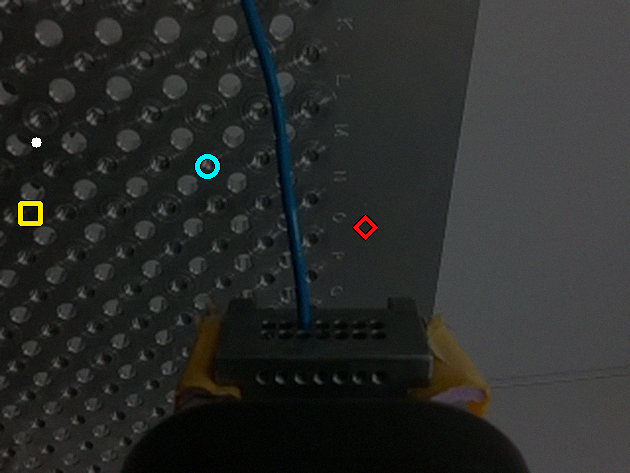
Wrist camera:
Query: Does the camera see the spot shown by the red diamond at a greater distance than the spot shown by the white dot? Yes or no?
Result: yes
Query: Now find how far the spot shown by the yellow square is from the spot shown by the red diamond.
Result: approximately 5.5 inches
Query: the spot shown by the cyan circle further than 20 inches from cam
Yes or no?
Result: no
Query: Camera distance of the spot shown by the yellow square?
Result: approximately 9.4 inches
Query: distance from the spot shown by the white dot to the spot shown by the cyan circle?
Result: approximately 2.5 inches
